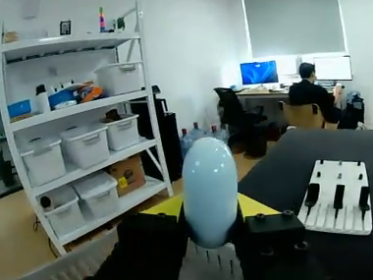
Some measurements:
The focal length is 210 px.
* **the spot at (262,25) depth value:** 9.1 ft
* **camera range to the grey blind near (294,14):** 7.8 ft
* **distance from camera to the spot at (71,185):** 4.9 ft
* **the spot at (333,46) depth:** 7.0 ft
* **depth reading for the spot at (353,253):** 0.7 ft
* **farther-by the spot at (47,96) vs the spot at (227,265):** 2.9 ft
